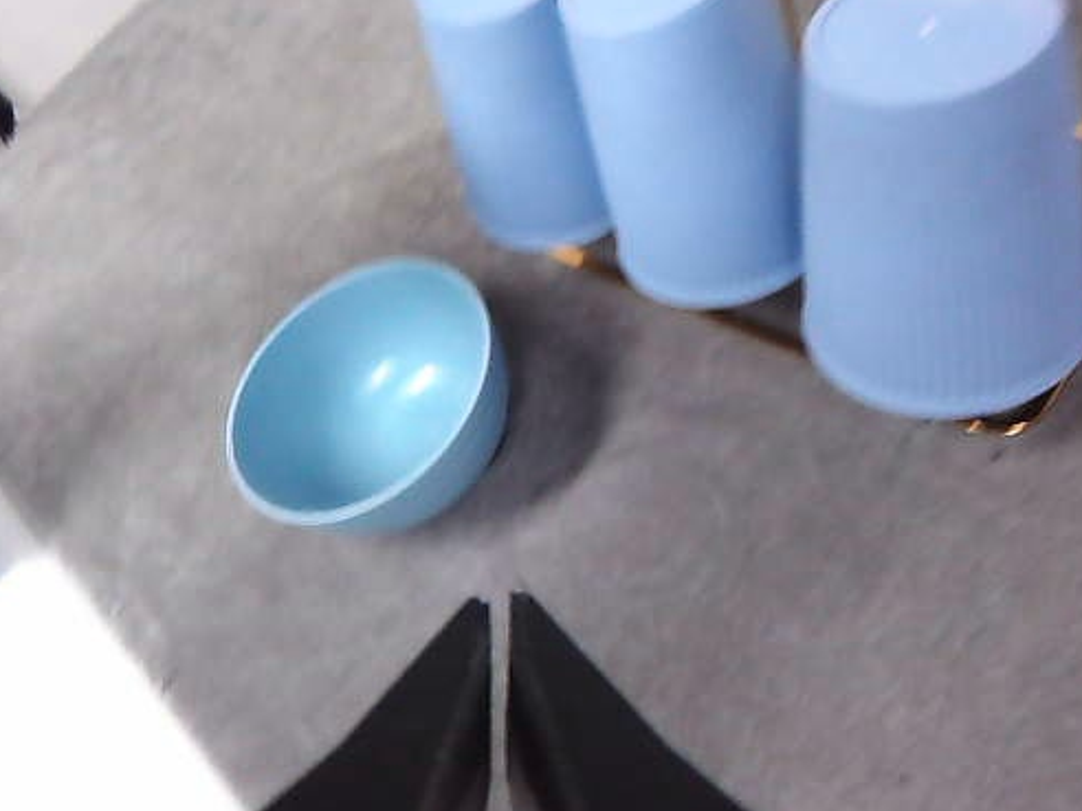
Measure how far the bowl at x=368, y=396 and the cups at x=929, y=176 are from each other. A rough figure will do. 0.26m.
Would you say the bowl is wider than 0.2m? No.
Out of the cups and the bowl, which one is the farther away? The bowl.
